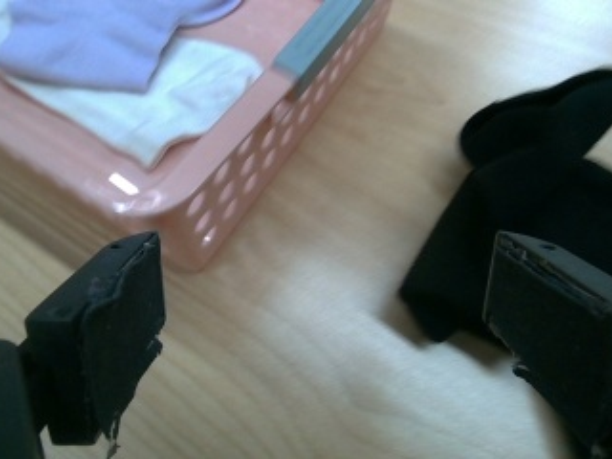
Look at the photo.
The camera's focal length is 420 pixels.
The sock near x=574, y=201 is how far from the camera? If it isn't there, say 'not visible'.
19.7 cm
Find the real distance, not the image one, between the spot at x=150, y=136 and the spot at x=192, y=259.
7.7 cm
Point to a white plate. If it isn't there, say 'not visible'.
not visible
